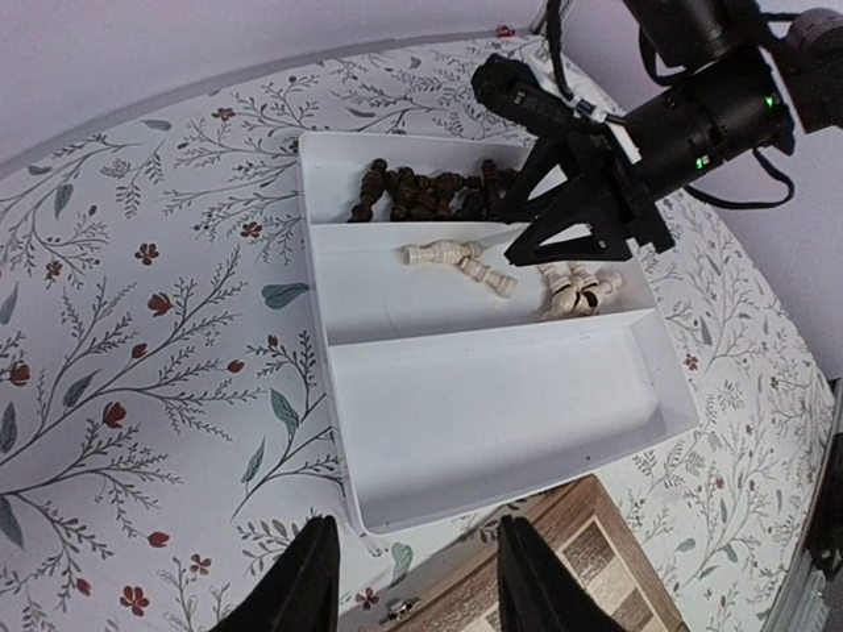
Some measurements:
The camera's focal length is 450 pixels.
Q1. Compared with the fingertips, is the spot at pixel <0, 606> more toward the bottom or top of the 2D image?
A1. The spot at pixel <0, 606> is nearer the bottom of the 2D image than the fingertips.

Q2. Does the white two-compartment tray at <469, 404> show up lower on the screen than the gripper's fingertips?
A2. No.

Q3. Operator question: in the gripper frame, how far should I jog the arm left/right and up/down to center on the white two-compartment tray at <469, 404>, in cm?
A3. Go 3 cm right and 9 cm down.

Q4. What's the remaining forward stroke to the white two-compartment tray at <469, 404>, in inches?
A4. About 7 in along the axis.

